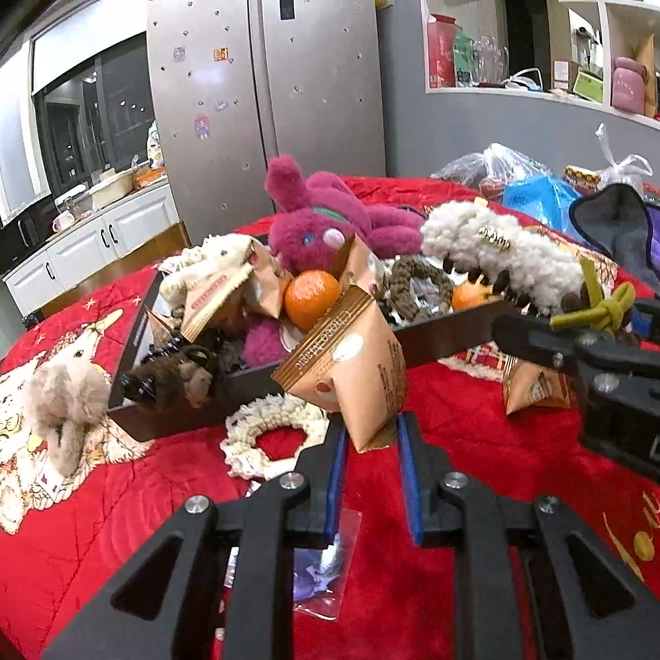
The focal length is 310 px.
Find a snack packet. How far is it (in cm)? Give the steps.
Location: (349, 367)
Endpoints: (312, 329), (401, 406)
Size in the image = sqrt((401 - 312)^2 + (406 - 329)^2) = 118 px
Actual size ≈ 4.4 cm
Depth = focal length * actual size / size in the image = 310 * 4.4 / 118 = 11.6 cm
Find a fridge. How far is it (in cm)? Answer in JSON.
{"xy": [278, 78], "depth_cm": 80.6}
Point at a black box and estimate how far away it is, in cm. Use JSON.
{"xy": [430, 340], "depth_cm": 20.4}
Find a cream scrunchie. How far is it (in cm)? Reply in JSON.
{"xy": [269, 413], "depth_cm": 17.8}
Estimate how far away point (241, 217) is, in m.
1.10
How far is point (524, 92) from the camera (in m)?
0.55
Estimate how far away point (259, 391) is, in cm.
18.0
